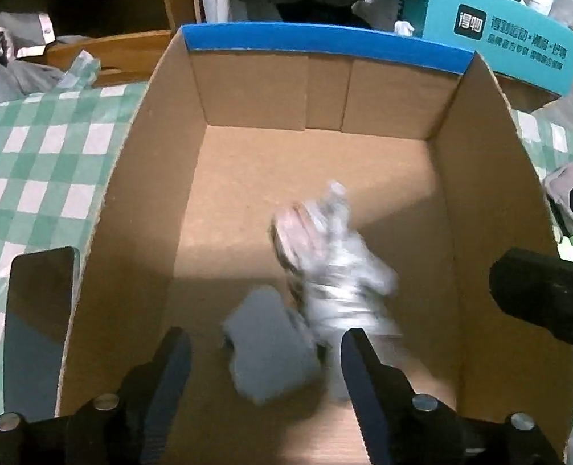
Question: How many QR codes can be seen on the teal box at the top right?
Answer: There is one QR code on the teal box.

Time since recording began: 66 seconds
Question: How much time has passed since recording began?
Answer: 66 seconds have passed since recording began.

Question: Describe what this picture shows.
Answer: An open cardboard box with a few blurry grey and silvery items inside sits on a green and white checked tablecloth, with black gripper parts in the foreground.

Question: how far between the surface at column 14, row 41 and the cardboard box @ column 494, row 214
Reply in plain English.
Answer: The cardboard box @ column 494, row 214 lies at a distance from the surface at column 14, row 41 of about 0.974 m.

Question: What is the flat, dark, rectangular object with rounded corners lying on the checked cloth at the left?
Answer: It looks like a smartphone.

